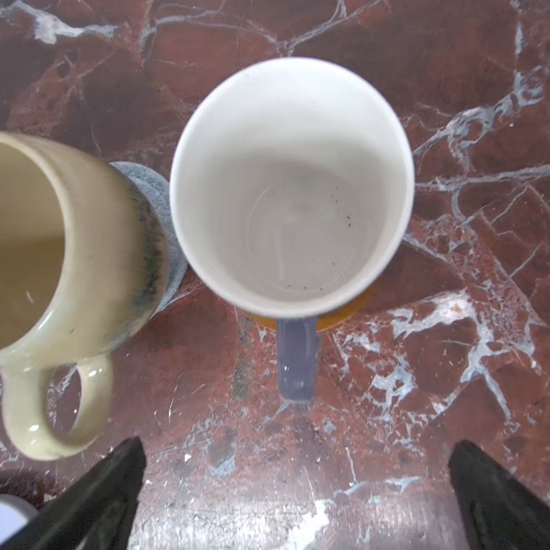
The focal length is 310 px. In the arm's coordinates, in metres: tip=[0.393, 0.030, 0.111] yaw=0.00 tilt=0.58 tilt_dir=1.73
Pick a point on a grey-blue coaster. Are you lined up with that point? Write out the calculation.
Grey-blue coaster: at (150, 182)
Where the gripper would land: (305, 380)
Error right in the picture ~ -0.103 m
Error up in the picture ~ 0.122 m
Picture right, in the arm's axes = (cos(yaw), sin(yaw)) = (cos(0.00), sin(0.00)) = (1.000, 0.000)
Picture up, in the arm's axes = (-sin(yaw), cos(yaw)) = (0.000, 1.000)
Move = error right * picture right + error up * picture up = -0.103 * (1.000, 0.000) + 0.122 * (0.000, 1.000) = (-0.103, 0.122) m
Goal = tip + move = (0.393, 0.030) + (-0.103, 0.122) = (0.290, 0.152) m
Length of the move = sqrt((-0.103)**2 + 0.122**2) = 0.160 m
Lined up (within 0.02 m)? 0.160 >= 0.02, so no
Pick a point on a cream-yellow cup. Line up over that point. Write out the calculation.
Cream-yellow cup: at (18, 245)
Where the gripper would land: (305, 380)
Error right in the picture ~ -0.153 m
Error up in the picture ~ 0.075 m
Picture right, in the arm's axes = (cos(yaw), sin(yaw)) = (cos(0.00), sin(0.00)) = (1.000, 0.000)
Picture up, in the arm's axes = (-sin(yaw), cos(yaw)) = (0.000, 1.000)
Move = error right * picture right + error up * picture up = -0.153 * (1.000, 0.000) + 0.075 * (0.000, 1.000) = (-0.153, 0.075) m
Goal = tip + move = (0.393, 0.030) + (-0.153, 0.075) = (0.240, 0.105) m
Length of the move = sqrt((-0.153)**2 + 0.075**2) = 0.170 m
Lined up to begin with (within 0.02 m)? 0.170 >= 0.02, so no
